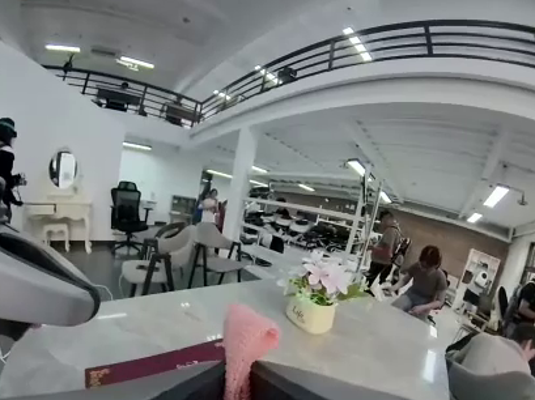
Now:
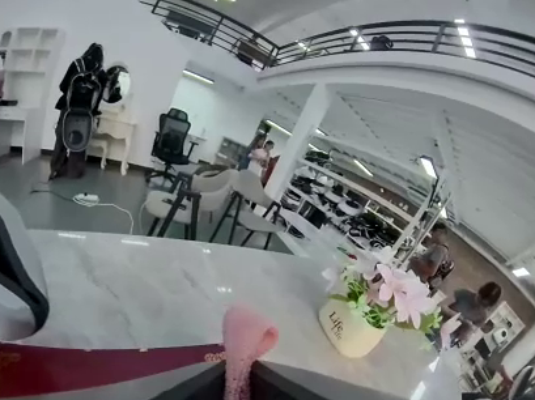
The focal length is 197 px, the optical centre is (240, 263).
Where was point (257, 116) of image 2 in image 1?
[197, 169]
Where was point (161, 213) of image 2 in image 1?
[138, 279]
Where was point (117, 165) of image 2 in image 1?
[80, 245]
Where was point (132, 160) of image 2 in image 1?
[94, 237]
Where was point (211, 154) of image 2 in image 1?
[165, 214]
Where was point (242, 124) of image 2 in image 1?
[186, 180]
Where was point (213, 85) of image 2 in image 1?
[152, 151]
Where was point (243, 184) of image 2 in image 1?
[203, 235]
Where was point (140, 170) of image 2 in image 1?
[104, 245]
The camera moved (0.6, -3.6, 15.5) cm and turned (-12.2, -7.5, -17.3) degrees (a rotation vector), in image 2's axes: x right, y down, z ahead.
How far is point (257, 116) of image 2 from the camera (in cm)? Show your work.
In image 1: (197, 169)
Lens distortion: too large to triangulate
Depth by eye: about 419.4 cm
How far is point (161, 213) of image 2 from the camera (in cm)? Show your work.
In image 1: (138, 279)
Lens distortion: too large to triangulate
Depth by eye: about 115.1 cm
